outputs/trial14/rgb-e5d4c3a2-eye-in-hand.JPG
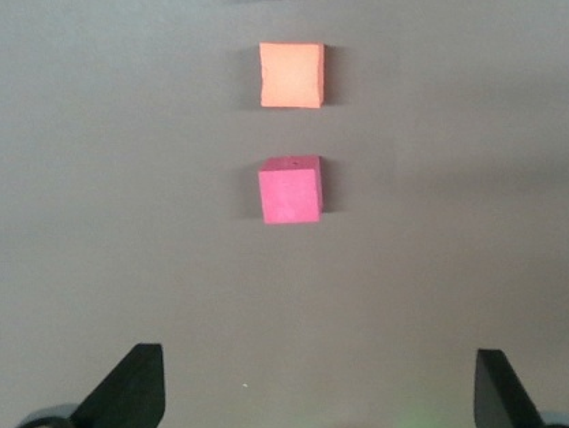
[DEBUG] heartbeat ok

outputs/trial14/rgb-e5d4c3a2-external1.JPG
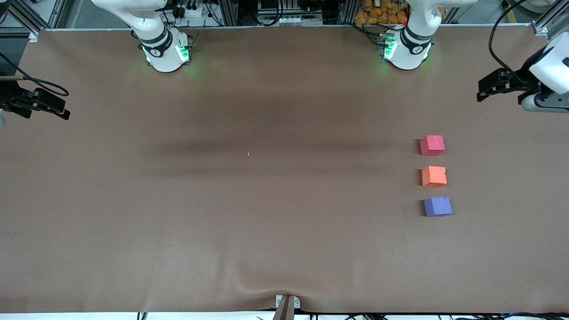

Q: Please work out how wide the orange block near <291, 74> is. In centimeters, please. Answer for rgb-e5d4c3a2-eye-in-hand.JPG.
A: 6.3 cm.
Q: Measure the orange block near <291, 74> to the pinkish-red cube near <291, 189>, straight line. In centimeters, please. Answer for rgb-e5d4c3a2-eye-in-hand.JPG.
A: 12.0 cm.
